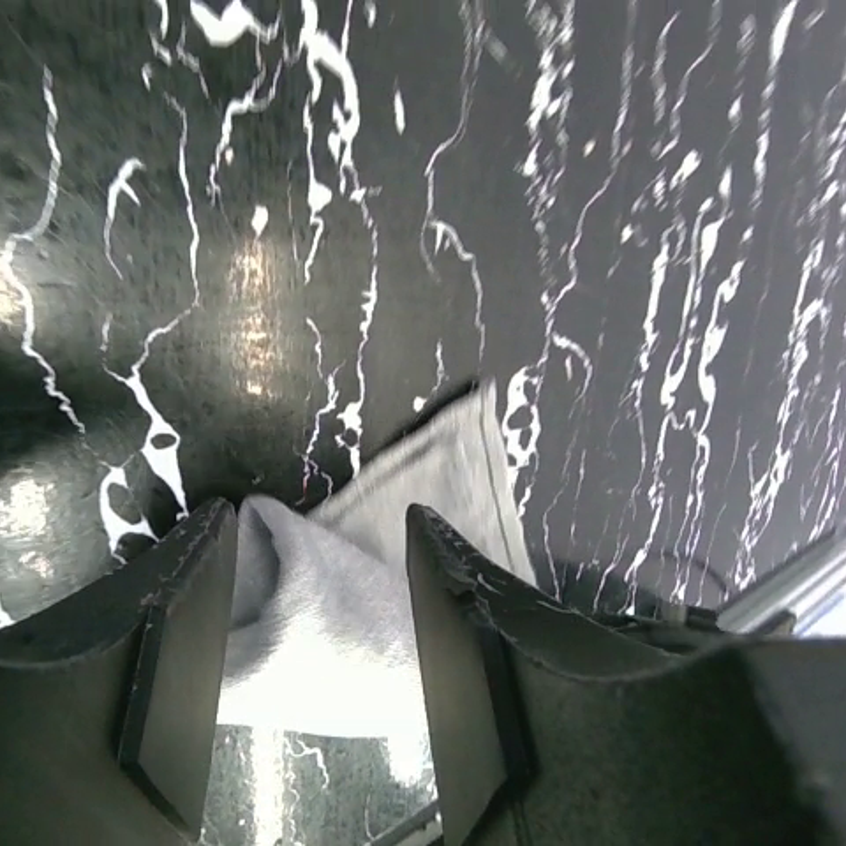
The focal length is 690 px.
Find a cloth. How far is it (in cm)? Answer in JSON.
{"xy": [321, 653], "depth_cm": 20.8}
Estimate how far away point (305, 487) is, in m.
0.223
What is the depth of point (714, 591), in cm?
48.1
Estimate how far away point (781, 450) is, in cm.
49.6
